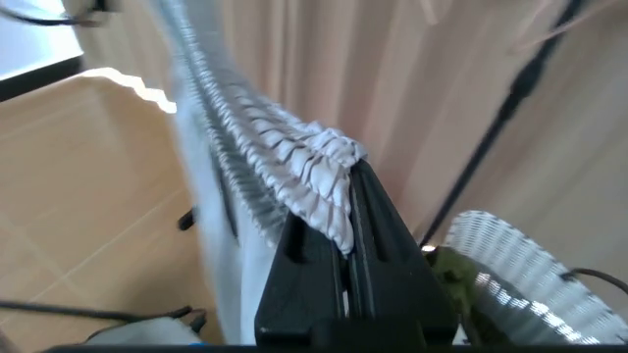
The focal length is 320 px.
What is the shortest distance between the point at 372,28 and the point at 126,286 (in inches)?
42.88

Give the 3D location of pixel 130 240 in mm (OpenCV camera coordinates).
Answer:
(-671, 228, 1154)

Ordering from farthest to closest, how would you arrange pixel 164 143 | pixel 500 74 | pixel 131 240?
pixel 164 143 > pixel 131 240 > pixel 500 74

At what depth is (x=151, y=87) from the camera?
4.760ft

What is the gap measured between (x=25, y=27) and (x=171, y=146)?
1003 millimetres

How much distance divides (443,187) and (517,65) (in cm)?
40.9

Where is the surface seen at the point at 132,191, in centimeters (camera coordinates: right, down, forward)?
(-74.6, 5.5, 129.9)

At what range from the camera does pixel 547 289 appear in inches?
27.82

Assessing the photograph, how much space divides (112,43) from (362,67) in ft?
3.841

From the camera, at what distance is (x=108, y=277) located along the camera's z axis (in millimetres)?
1057

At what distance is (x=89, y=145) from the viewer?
1.446 meters

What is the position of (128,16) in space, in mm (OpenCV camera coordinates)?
(-722, -627, 1213)

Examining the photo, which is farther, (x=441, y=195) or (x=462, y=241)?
(x=441, y=195)

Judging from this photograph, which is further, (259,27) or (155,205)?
(155,205)

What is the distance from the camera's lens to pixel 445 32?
72.0 centimetres

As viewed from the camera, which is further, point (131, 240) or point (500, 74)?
point (131, 240)

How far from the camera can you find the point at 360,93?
0.937 m

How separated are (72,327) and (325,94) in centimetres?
109.2

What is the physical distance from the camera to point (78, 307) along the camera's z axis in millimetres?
1019

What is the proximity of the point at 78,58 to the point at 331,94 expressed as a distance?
1.528 metres

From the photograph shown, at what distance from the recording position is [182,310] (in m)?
1.012

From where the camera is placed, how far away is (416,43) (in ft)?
2.504

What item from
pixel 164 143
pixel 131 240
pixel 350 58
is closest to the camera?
pixel 350 58
